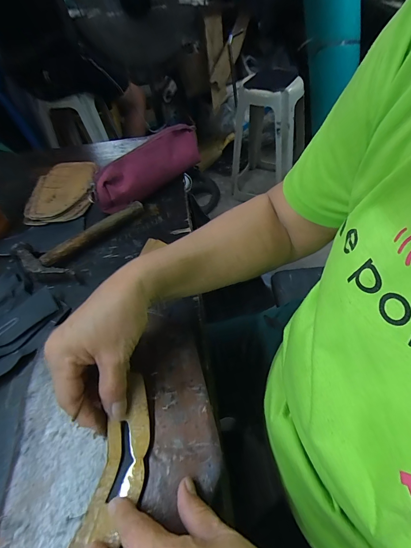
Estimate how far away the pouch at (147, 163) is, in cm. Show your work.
Edges: (96, 202), (196, 135)
True span ~ 20.9 cm
Apparent span = sqrt((196 - 96)**2 + (202 - 135)**2) = 120 px
Focal length ~ 300 px
Distance from the camera = focal length * true span / apparent span = 300 * 20.9 / 120 = 52.2 cm
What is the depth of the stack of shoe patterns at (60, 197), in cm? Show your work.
Edges: (27, 202), (93, 202)
True span ~ 11.9 cm
Apparent span = 93 - 27 = 66 px
Distance from the camera = focal length * true span / apparent span = 300 * 11.9 / 66 = 54.1 cm
